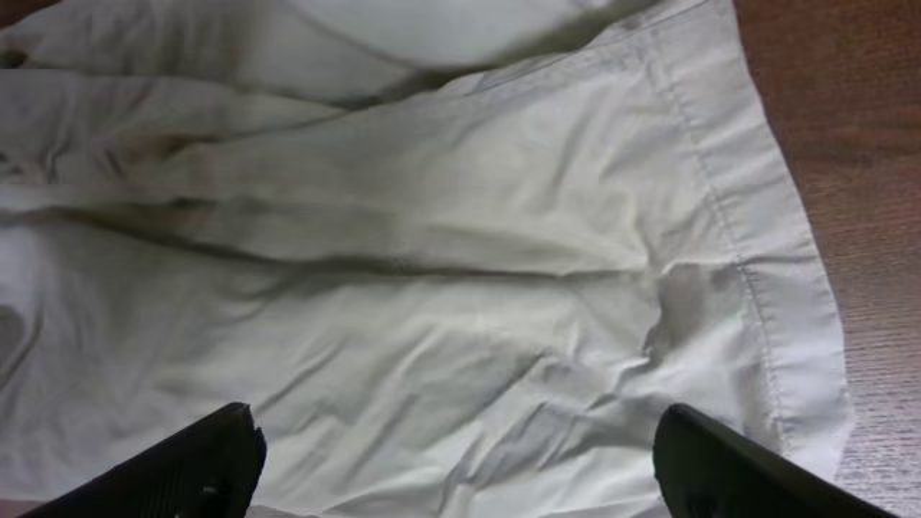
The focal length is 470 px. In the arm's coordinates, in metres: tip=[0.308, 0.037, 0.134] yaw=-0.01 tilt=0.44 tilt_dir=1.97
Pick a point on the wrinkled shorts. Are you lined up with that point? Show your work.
Wrinkled shorts: at (461, 288)
Going straight down, the gripper lands at: (510, 319)
Gap right in the image ≈ -0.025 m
Gap up in the image ≈ 0.016 m
Image right, in the arm's axes = (cos(yaw), sin(yaw)) = (cos(-0.01), sin(-0.01)) = (1.000, -0.010)
Image up, in the arm's axes = (-sin(yaw), cos(yaw)) = (0.010, 1.000)
Move = gap right × image right + gap up × image up = -0.025 × (1.000, -0.010) + 0.016 × (0.010, 1.000) = (-0.025, 0.016) m
Target = tip + move = (0.308, 0.037) + (-0.025, 0.016) = (0.283, 0.053) m
Length of the move = √((-0.025)² + 0.016²) = 0.030 m
Lined up (within 0.02 m)? 0.030 ≥ 0.02, so no
